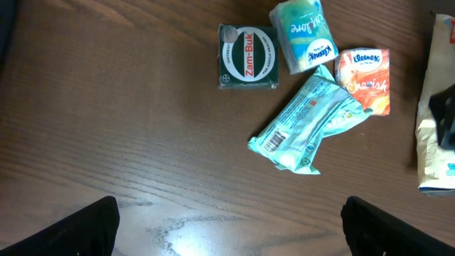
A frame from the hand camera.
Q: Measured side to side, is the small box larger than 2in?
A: Yes
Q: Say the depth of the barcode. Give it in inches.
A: 9.6in
